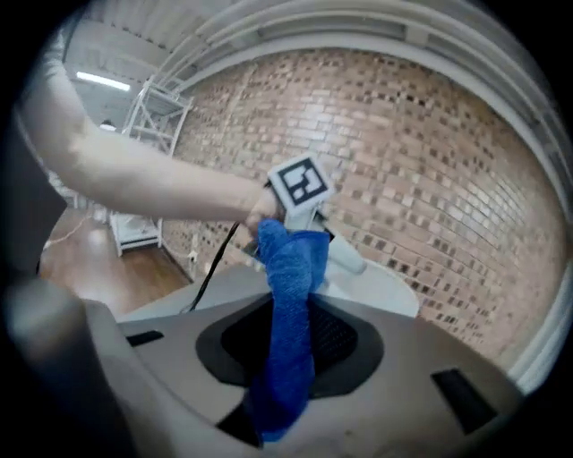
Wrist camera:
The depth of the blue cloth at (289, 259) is 10 cm.
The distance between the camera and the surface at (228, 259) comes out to 96 cm.
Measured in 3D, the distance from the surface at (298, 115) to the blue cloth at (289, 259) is 90 cm.
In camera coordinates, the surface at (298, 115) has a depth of 68 cm.
